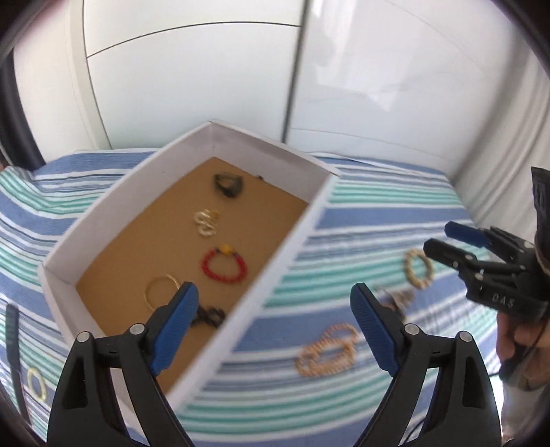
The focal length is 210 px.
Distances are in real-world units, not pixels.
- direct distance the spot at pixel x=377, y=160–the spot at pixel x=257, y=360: 61.6 cm
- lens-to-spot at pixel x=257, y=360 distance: 26.6 cm
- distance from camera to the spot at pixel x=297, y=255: 37.1 cm
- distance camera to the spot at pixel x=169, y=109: 41.7 cm
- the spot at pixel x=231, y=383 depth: 24.2 cm
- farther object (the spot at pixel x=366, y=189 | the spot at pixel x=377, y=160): the spot at pixel x=377, y=160
